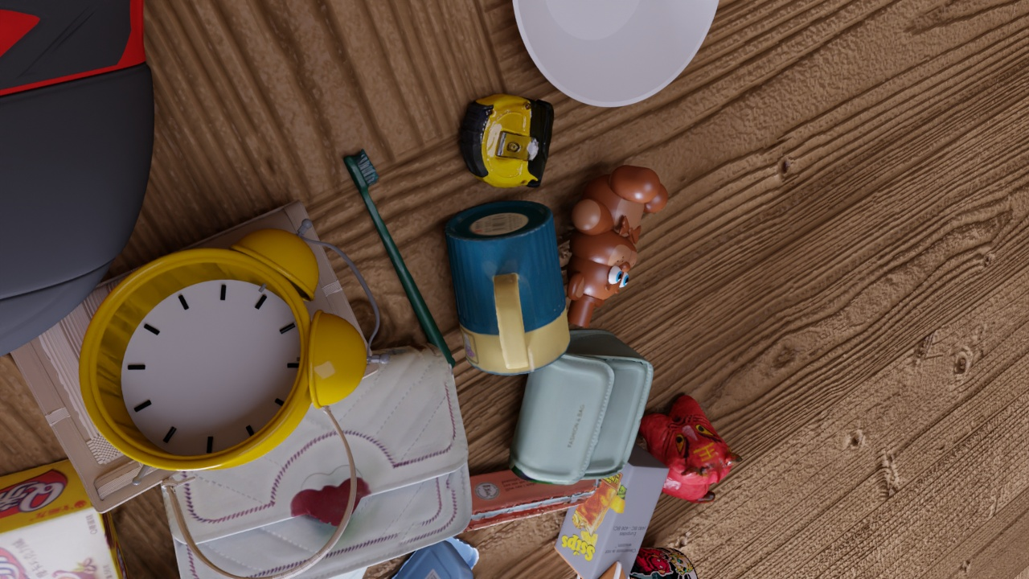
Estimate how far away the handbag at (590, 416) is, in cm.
63.6
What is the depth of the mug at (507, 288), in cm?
53.0
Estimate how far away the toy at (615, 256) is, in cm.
57.6
